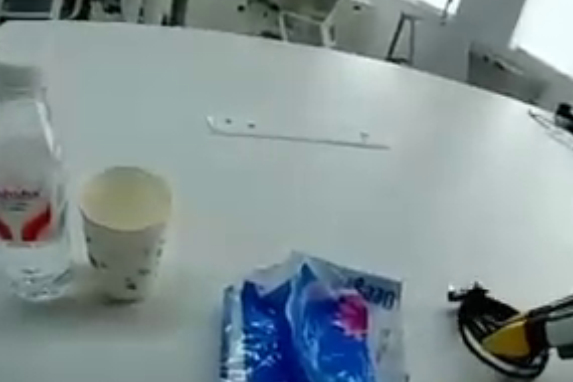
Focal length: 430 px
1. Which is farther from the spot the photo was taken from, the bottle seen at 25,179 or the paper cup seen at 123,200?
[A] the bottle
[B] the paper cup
[B]
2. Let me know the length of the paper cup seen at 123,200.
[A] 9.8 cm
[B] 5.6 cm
[A]
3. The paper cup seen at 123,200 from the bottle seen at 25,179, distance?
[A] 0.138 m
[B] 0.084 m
[B]
